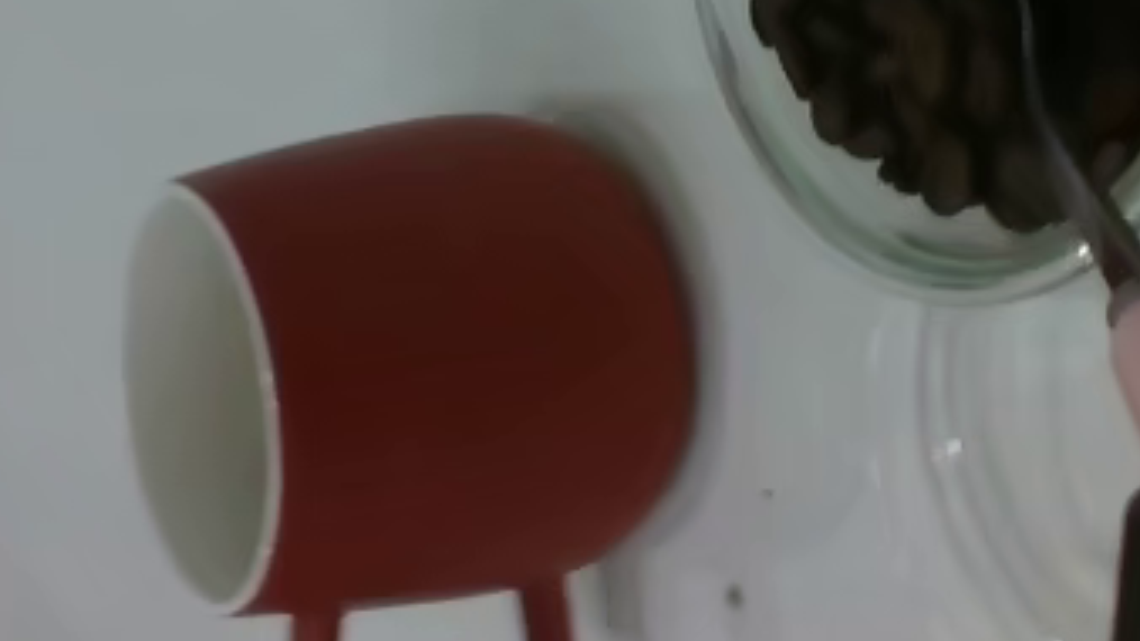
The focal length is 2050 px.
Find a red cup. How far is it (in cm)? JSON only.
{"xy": [413, 352], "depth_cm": 34.8}
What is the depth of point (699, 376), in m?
0.384
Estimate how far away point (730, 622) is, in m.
0.384
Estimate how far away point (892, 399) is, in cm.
33.9
